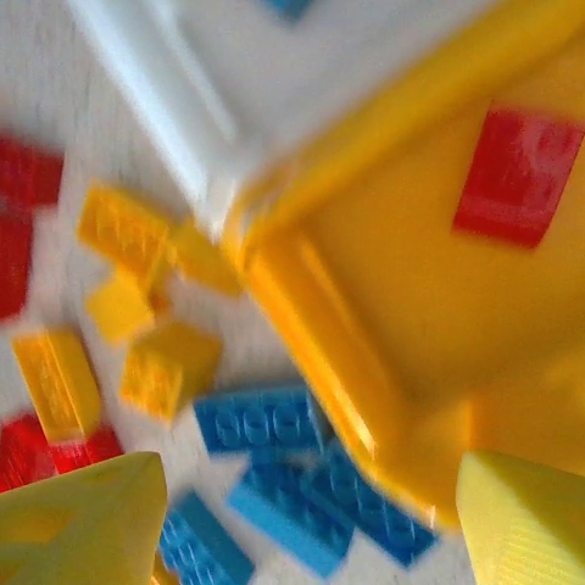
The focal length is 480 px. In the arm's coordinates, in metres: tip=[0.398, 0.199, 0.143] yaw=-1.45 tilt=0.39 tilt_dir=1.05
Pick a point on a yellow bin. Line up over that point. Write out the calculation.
Yellow bin: pixel (443, 341)
Where the gripper would land: (399, 313)
Gap right in the image ≈ 0.019 m
Gap up in the image ≈ -0.011 m
Image right, in the arm's axes = (cos(yaw), sin(yaw)) = (cos(-1.45), sin(-1.45)) = (0.121, -0.993)
Image up, in the arm's axes = (-sin(yaw), cos(yaw)) = (0.993, 0.121)
Move = gap right × image right + gap up × image up = 0.019 × (0.121, -0.993) + (-0.011) × (0.993, 0.121) = (-0.009, -0.020) m
Target = tip + move = (0.398, 0.199) + (-0.009, -0.020) = (0.389, 0.179) m
Distance to move = √((-0.009)² + (-0.020)²) = 0.022 m
Lined up before the move (within 0.02 m)? 0.022 ≥ 0.02, so no
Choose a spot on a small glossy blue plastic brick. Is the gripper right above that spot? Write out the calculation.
Small glossy blue plastic brick: pixel (265, 421)
Where the gripper would land: (399, 313)
Gap right in the image ≈ -0.059 m
Gap up in the image ≈ -0.052 m
Image right, in the arm's axes = (cos(yaw), sin(yaw)) = (cos(-1.45), sin(-1.45)) = (0.121, -0.993)
Image up, in the arm's axes = (-sin(yaw), cos(yaw)) = (0.993, 0.121)
Move = gap right × image right + gap up × image up = -0.059 × (0.121, -0.993) + (-0.052) × (0.993, 0.121) = (-0.059, 0.052) m
Target = tip + move = (0.398, 0.199) + (-0.059, 0.052) = (0.339, 0.251) m
Distance to move = √((-0.059)² + 0.052²) = 0.079 m
Lined up (within 0.02 m)? 0.079 ≥ 0.02, so no
